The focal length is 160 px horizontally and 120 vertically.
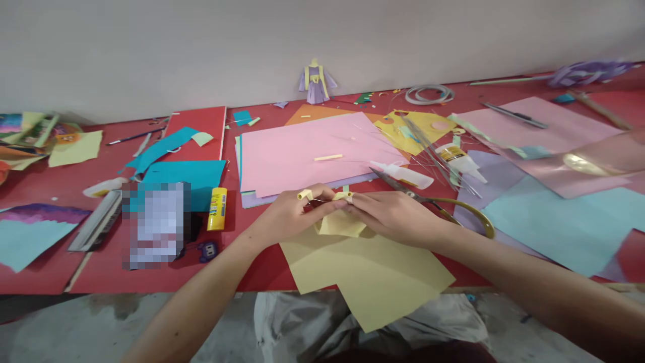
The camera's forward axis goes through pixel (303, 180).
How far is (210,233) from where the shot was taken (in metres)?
0.27

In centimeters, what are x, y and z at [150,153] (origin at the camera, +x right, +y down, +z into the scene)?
(-35.8, -8.4, 37.1)

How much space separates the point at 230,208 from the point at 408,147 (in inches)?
15.07

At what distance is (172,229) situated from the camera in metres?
0.26

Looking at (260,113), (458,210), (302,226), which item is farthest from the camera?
(260,113)

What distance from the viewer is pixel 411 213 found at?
172 millimetres

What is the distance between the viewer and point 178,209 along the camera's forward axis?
0.844 feet

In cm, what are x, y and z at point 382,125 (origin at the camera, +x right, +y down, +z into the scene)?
(17.9, -16.2, 35.5)

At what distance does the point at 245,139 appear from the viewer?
0.38m

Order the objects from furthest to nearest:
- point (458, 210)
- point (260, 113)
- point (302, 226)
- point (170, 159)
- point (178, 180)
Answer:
point (260, 113) > point (170, 159) > point (178, 180) > point (458, 210) > point (302, 226)

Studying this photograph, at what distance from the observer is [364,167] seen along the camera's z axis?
0.975 ft

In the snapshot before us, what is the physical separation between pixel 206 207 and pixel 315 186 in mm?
228

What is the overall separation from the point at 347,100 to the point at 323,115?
10.1 cm

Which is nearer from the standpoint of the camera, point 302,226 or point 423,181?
point 302,226

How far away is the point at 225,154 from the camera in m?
0.37

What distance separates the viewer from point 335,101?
1.383 feet

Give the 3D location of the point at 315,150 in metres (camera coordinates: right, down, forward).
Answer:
(0.026, -0.083, 0.331)

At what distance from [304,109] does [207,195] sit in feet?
1.17

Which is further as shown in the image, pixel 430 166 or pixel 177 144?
pixel 177 144

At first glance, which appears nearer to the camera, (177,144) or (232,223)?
(232,223)

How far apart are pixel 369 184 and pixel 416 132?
0.20 m

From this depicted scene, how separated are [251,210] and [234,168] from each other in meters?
0.13

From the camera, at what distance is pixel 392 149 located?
1.042 feet
